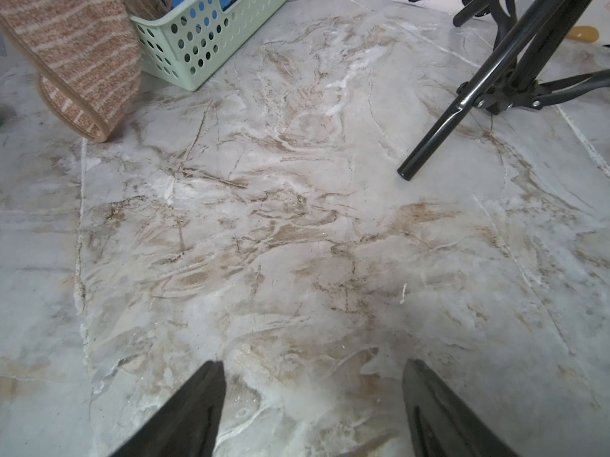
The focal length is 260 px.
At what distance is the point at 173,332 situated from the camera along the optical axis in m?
0.215

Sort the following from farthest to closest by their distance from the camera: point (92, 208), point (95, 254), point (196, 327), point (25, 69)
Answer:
point (25, 69)
point (92, 208)
point (95, 254)
point (196, 327)

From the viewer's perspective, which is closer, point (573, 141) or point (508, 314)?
point (508, 314)

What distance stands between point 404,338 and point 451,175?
15.7 centimetres

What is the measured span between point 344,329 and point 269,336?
60 mm

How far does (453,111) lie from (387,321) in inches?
6.80

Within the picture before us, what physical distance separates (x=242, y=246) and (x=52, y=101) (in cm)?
23.4

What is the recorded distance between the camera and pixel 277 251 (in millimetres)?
236

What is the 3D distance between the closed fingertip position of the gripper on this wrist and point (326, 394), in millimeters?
111

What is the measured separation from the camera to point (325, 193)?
0.842 ft

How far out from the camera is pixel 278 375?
19.5 centimetres

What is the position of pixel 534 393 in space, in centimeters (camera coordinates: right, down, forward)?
(16.0, 10.8, 17.2)

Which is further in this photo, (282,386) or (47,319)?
(47,319)

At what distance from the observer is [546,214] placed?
22.5 centimetres

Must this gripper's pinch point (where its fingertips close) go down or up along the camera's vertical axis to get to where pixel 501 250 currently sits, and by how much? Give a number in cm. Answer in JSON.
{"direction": "up", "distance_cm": 3.2}

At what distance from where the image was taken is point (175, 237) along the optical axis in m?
0.251

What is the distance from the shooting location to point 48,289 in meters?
0.242

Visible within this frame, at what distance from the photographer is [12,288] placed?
0.246 m

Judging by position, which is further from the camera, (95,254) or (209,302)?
(95,254)

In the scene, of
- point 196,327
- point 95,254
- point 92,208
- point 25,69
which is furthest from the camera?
point 25,69

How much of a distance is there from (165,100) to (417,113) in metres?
0.313

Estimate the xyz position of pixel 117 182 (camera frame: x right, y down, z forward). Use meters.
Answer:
(-0.203, -0.046, 0.286)

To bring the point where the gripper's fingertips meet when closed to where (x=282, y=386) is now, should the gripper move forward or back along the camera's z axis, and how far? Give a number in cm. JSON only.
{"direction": "forward", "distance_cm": 9.6}

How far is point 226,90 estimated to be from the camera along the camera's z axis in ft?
1.093

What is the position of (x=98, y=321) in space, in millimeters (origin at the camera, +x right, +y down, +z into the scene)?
(-175, 74, 225)

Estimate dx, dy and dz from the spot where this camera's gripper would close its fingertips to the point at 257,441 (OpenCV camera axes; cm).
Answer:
(-3.7, 8.7, 8.4)

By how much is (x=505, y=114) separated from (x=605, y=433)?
0.272 meters
